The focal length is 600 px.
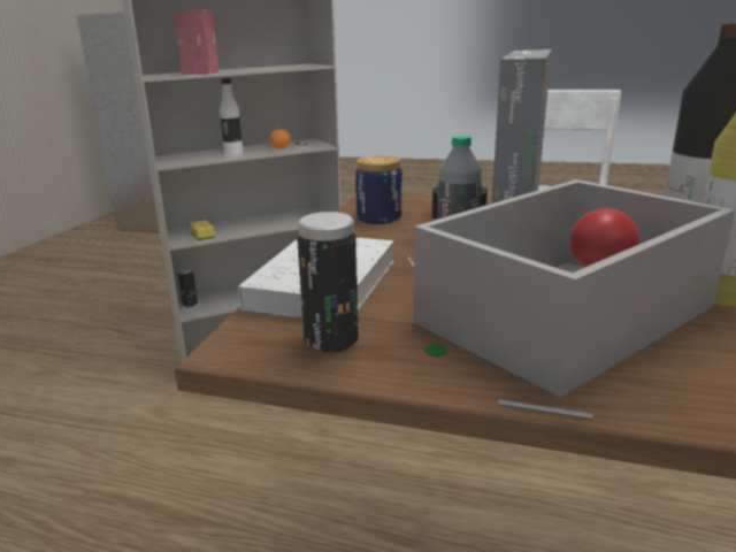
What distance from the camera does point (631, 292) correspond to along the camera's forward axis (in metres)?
0.603

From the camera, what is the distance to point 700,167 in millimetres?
790

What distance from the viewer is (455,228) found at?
2.304 feet

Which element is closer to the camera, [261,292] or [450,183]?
[261,292]

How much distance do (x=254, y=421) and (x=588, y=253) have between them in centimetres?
136.8

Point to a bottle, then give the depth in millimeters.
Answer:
(459, 179), 928 millimeters

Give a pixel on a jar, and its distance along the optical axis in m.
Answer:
(378, 189), 1.038 m

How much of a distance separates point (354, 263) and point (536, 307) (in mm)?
186

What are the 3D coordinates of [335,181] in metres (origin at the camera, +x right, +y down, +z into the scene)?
(-0.111, -0.321, 2.023)

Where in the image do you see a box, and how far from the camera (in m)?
(520, 123), 0.817 m

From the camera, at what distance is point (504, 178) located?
0.851 meters

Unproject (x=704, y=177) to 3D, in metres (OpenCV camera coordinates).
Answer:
(0.426, -0.125, 0.792)

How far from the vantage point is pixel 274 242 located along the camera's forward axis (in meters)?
2.203

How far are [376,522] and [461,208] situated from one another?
0.893 meters

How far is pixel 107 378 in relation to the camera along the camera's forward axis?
2.082 metres

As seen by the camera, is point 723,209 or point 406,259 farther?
point 406,259

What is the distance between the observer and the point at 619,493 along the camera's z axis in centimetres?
156.7

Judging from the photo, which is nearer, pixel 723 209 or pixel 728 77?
pixel 723 209

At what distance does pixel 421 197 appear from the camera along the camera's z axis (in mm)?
1228

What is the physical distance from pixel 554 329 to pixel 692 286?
23.4 centimetres
